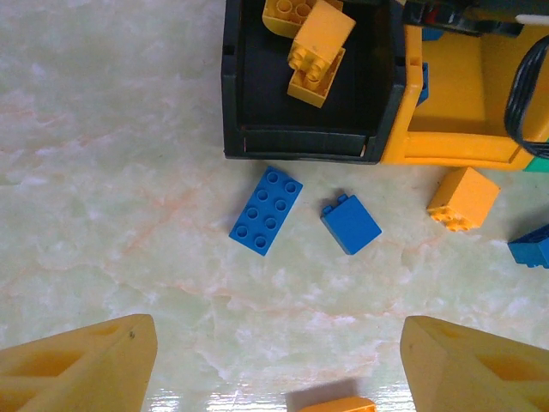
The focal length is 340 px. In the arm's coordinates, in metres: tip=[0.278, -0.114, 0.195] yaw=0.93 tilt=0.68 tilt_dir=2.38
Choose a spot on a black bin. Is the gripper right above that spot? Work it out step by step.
Black bin: at (230, 103)
Spot straight below the gripper: (256, 279)
Gap right in the image ≈ -0.023 m
Gap up in the image ≈ 0.118 m
Image right, in the arm's axes = (cos(yaw), sin(yaw)) = (cos(0.93), sin(0.93)) = (0.598, 0.802)
Image up, in the arm's axes = (-sin(yaw), cos(yaw)) = (-0.802, 0.598)
Move = gap right × image right + gap up × image up = -0.023 × (0.598, 0.802) + 0.118 × (-0.802, 0.598) = (-0.108, 0.052) m
New position = tip + move = (0.278, -0.114) + (-0.108, 0.052) = (0.170, -0.062) m
Distance to move = √((-0.108)² + 0.052²) = 0.120 m
Lined up (within 0.02 m)? 0.120 ≥ 0.02, so no
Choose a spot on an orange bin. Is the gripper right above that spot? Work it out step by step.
Orange bin: at (455, 150)
Spot straight below the gripper: (256, 279)
Gap right in the image ≈ 0.150 m
Gap up in the image ≈ 0.100 m
Image right, in the arm's axes = (cos(yaw), sin(yaw)) = (cos(0.93), sin(0.93)) = (0.598, 0.802)
Image up, in the arm's axes = (-sin(yaw), cos(yaw)) = (-0.802, 0.598)
Move = gap right × image right + gap up × image up = 0.150 × (0.598, 0.802) + 0.100 × (-0.802, 0.598) = (0.009, 0.180) m
New position = tip + move = (0.278, -0.114) + (0.009, 0.180) = (0.287, 0.066) m
Distance to move = √(0.009² + 0.180²) = 0.180 m
Lined up (within 0.02 m)? 0.180 ≥ 0.02, so no
